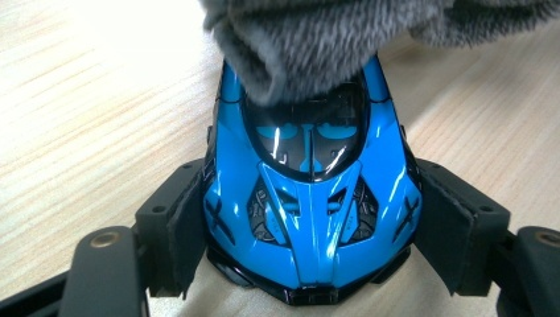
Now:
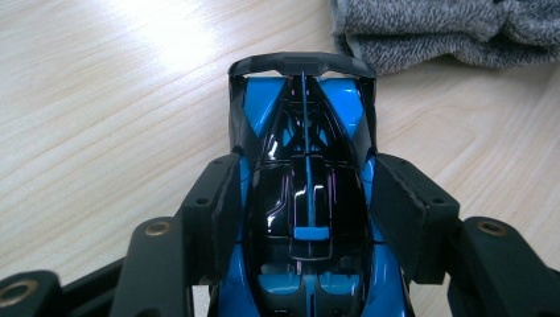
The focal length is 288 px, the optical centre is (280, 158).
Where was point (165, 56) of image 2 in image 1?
out of view
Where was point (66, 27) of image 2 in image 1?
out of view
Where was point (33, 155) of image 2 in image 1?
[20, 83]
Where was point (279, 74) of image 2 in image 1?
out of view
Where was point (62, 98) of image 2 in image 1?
[49, 33]
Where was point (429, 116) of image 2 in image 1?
hidden
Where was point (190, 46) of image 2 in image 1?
out of view
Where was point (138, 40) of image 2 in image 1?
out of view
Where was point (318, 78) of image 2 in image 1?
out of view
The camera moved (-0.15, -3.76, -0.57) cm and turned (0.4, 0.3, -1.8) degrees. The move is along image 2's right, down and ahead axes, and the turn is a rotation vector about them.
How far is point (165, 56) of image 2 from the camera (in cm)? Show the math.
In image 1: out of view, so can't triangulate
Depth ≈ 18.3 cm
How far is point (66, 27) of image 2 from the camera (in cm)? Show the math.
In image 1: out of view, so can't triangulate
Depth ≈ 19.6 cm
